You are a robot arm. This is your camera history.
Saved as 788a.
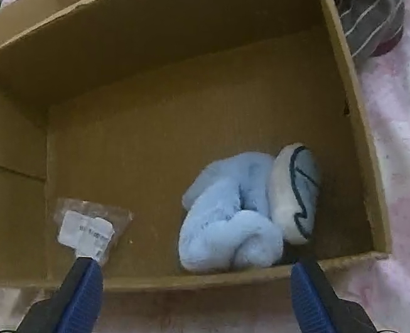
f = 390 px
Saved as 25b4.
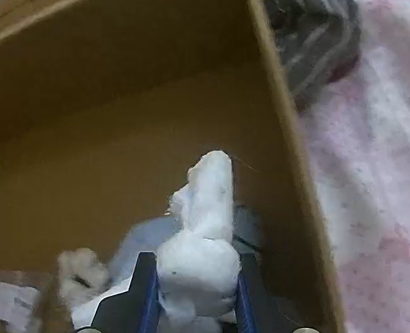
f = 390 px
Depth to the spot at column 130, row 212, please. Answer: approximately 25.3cm
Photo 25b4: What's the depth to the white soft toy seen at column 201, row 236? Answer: approximately 11.1cm
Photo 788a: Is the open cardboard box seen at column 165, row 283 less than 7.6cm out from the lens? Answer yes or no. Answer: no
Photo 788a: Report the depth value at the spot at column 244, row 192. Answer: approximately 24.9cm
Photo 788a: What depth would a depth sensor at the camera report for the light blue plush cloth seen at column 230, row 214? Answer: approximately 22.3cm
